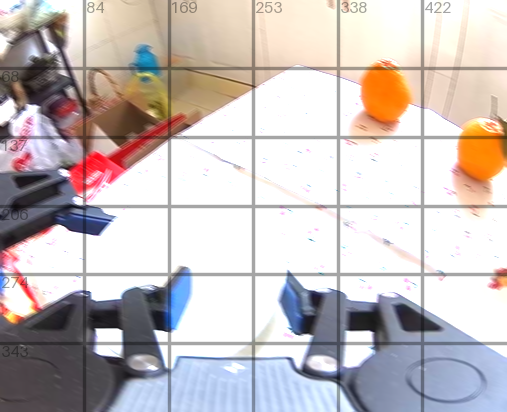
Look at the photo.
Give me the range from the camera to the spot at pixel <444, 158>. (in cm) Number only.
36.5
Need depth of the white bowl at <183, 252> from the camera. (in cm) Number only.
17.9
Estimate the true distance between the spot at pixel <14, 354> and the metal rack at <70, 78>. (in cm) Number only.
147.3
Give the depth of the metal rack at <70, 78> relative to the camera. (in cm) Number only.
112.3
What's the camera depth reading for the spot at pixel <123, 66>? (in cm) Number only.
160.8
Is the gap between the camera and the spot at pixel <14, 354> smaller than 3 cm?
No
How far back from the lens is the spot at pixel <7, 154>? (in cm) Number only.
91.7
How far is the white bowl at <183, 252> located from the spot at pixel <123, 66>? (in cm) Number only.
184.4
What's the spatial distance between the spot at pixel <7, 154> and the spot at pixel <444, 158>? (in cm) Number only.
138.3
